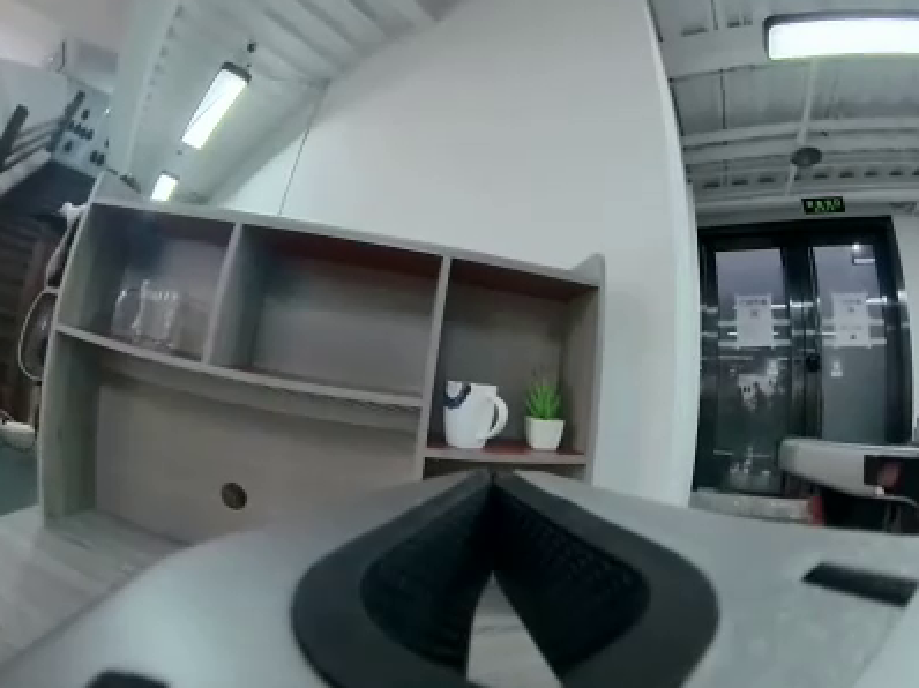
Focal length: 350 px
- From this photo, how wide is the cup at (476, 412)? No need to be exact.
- 9 centimeters.
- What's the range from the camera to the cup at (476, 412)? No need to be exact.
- 47 centimeters.
